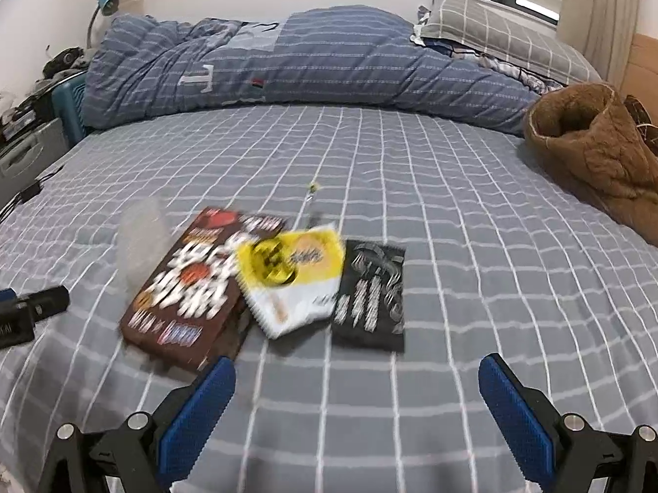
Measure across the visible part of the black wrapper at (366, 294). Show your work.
Real size ≈ 5.5 cm
Edge pixels: (339, 290), (402, 300)
Apparent size = √((402 − 339)² + (300 − 290)²) = 64 px
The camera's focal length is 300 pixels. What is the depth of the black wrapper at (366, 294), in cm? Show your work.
Distance from the camera = focal length × real size ÷ apparent size = 300 × 5.5 ÷ 64 = 25.8 cm
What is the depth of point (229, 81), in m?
0.649
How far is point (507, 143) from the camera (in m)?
0.655
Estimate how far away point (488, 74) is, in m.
0.647
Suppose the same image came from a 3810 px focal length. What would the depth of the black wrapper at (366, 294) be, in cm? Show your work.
Distance from the camera = focal length × real size ÷ apparent size = 3810 × 5.5 ÷ 64 = 327.4 cm
